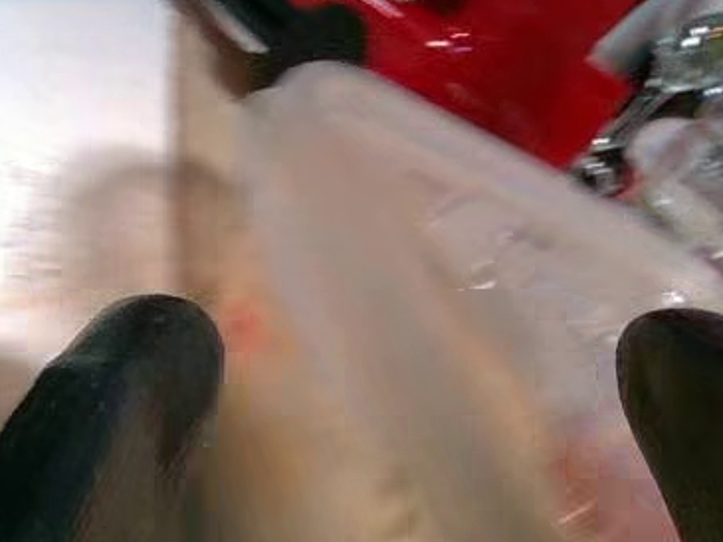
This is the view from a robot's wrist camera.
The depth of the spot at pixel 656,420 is 4in.
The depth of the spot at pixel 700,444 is 3in.
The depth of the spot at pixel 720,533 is 3in.
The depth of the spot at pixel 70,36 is 10in.
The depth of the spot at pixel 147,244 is 8in.
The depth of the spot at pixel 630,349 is 4in.
